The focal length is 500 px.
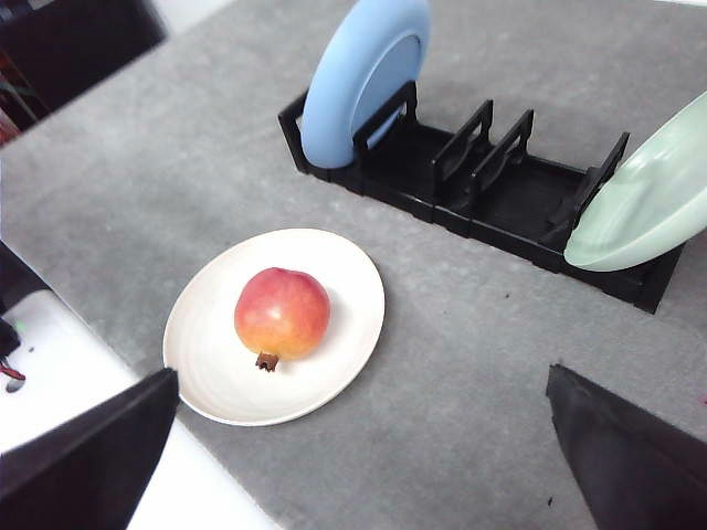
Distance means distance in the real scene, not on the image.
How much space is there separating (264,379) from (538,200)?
311 millimetres

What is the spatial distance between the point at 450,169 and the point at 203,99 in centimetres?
43.6

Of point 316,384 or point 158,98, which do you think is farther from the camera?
point 158,98

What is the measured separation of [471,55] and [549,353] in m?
0.46

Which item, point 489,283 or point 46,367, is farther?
point 46,367

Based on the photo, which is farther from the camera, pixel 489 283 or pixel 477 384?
pixel 489 283

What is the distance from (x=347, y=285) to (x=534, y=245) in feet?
0.57

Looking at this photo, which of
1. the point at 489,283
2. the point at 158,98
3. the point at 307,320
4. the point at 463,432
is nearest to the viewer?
the point at 463,432

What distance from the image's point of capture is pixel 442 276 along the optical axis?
0.47 meters

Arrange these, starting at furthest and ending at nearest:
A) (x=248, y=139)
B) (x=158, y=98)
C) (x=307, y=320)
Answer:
(x=158, y=98) → (x=248, y=139) → (x=307, y=320)

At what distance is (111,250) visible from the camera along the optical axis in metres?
0.58

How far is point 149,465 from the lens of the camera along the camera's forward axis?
9.6 cm

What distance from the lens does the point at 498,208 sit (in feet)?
1.64

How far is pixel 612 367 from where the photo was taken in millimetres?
381

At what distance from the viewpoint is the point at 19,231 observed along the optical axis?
0.64 m

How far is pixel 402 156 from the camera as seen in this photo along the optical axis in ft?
1.88

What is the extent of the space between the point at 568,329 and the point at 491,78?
380mm

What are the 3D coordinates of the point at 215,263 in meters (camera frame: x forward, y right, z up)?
(0.501, -0.147, 0.000)

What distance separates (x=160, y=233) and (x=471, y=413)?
1.324ft

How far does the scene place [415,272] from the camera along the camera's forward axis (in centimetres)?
47.5

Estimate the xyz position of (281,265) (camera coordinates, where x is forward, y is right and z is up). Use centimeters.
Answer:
(50.8, -8.4, -0.2)

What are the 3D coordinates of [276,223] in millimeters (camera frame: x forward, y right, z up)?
(556, -96, 45)

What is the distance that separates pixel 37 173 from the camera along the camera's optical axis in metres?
0.71
